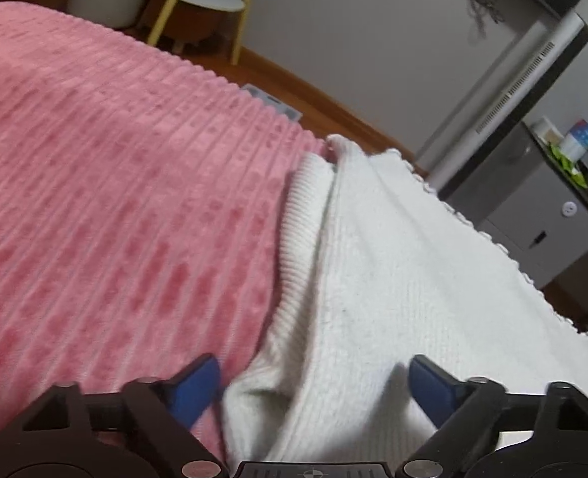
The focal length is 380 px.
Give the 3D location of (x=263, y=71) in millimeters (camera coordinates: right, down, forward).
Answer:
(-139, -747, 1562)

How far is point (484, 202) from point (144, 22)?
155.3 cm

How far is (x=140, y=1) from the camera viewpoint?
1.260 metres

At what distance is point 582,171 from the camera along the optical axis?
1.153 meters

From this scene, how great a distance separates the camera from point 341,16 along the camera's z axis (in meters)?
1.344

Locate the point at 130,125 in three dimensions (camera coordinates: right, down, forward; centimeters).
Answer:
(-9.9, -7.0, 20.6)

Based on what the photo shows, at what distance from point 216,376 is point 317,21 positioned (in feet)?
5.193

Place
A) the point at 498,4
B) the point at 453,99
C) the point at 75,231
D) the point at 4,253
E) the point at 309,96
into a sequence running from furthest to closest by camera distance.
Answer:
the point at 309,96 > the point at 453,99 > the point at 498,4 > the point at 75,231 > the point at 4,253

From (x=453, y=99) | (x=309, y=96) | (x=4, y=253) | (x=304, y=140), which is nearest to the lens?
(x=4, y=253)

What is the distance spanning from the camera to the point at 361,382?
0.134 meters

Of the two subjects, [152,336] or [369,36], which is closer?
[152,336]

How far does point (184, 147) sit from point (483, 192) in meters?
1.281

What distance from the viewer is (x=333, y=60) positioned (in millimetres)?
1469

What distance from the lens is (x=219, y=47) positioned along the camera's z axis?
5.145 ft

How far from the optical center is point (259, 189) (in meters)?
0.226

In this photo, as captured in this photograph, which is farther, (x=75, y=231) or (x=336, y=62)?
(x=336, y=62)

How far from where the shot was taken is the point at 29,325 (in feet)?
0.384

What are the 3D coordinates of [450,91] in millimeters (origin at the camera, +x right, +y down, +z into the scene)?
(637, -622, 1384)

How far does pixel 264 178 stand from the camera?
23.5 centimetres

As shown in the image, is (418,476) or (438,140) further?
(438,140)

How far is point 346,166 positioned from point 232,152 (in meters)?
0.073

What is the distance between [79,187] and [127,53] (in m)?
0.154

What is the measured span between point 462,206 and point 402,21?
2.564 ft
